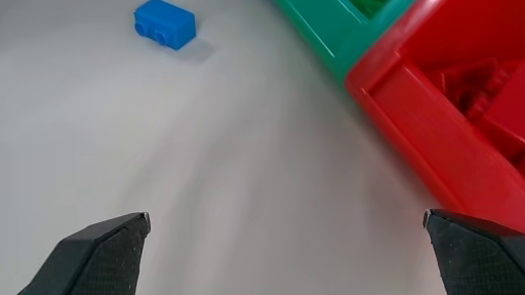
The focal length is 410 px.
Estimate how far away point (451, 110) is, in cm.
16.3
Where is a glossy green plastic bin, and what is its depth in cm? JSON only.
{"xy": [333, 8], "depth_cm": 20.2}
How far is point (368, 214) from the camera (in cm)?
18.5
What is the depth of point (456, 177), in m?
0.161
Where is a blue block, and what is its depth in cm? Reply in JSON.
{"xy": [163, 23], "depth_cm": 23.0}
